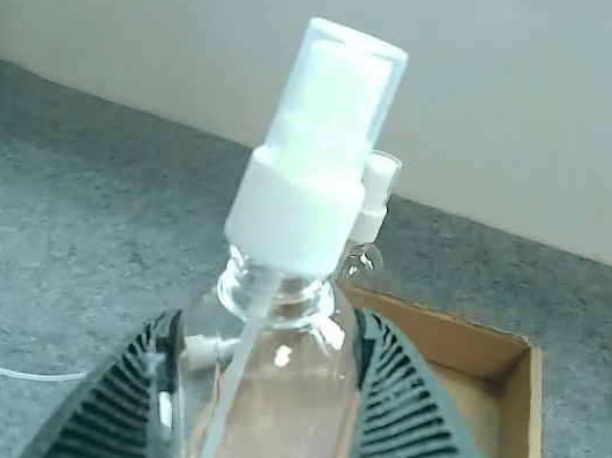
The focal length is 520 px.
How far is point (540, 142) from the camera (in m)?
0.403
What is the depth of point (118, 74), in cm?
58.1
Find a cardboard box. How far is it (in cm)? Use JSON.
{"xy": [487, 367], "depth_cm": 31.7}
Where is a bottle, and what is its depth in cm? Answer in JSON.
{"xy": [362, 263], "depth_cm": 27.2}
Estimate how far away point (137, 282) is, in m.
0.374
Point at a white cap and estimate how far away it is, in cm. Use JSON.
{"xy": [300, 192], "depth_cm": 9.7}
